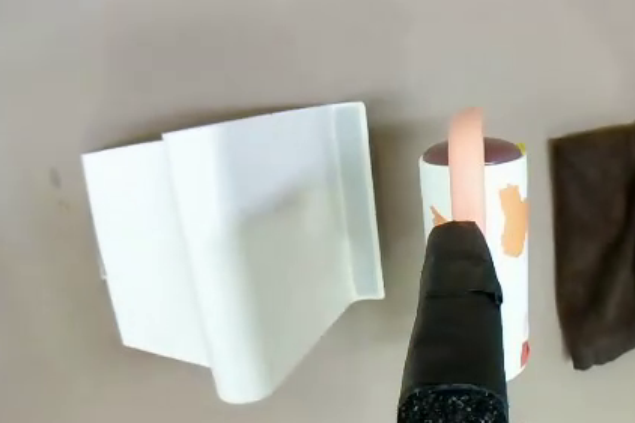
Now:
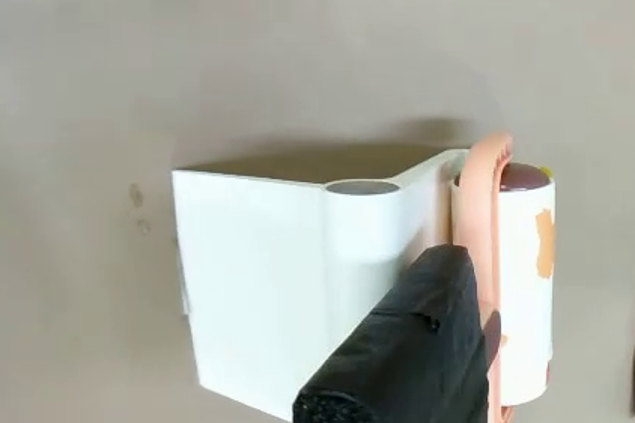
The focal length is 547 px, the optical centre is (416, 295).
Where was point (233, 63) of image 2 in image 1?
[122, 60]
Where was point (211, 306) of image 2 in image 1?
[119, 266]
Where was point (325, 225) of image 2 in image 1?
[168, 163]
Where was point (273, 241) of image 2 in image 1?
[150, 195]
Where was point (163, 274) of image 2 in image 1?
[82, 246]
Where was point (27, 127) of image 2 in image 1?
out of view
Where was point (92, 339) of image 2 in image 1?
[31, 310]
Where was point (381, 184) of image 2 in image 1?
moved
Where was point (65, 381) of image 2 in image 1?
[13, 351]
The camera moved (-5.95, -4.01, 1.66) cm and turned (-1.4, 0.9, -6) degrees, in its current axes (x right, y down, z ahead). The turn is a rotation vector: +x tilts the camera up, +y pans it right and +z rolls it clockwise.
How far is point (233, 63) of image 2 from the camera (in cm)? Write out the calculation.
Match in image 1: (122, 60)
Lens distortion: too large to triangulate
Depth by eye ≈ 20.3 cm
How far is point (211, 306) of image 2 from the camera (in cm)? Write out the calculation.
Match in image 1: (119, 266)
Lens distortion: too large to triangulate
Depth by eye ≈ 22.2 cm
